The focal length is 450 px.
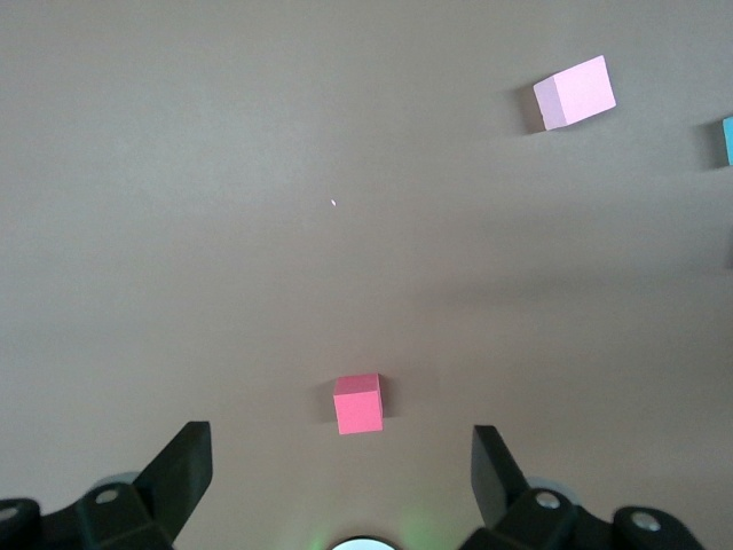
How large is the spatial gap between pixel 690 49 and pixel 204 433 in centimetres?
70.9

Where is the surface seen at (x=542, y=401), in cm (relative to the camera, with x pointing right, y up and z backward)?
(25.9, -18.3, -66.4)

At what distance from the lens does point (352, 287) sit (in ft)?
2.057

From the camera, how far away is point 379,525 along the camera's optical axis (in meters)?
0.712

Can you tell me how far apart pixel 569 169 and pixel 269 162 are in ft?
1.317

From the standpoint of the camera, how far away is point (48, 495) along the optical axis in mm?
701

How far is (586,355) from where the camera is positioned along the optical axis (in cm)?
64.8

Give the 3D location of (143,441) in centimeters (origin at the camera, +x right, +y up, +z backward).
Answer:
(-35.0, -25.0, -68.1)

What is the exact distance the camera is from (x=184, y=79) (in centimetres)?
56.7

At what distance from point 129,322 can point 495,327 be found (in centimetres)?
52.8

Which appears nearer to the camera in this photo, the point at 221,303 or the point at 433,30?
the point at 433,30

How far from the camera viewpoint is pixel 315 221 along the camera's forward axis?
607 mm

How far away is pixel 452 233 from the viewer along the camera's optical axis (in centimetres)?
61.0

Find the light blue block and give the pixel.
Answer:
(731,138)

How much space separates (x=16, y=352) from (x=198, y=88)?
0.470m

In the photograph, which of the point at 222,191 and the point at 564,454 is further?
the point at 564,454

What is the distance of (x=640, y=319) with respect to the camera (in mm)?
636

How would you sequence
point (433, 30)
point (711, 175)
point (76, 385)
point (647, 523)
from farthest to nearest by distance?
1. point (76, 385)
2. point (711, 175)
3. point (433, 30)
4. point (647, 523)
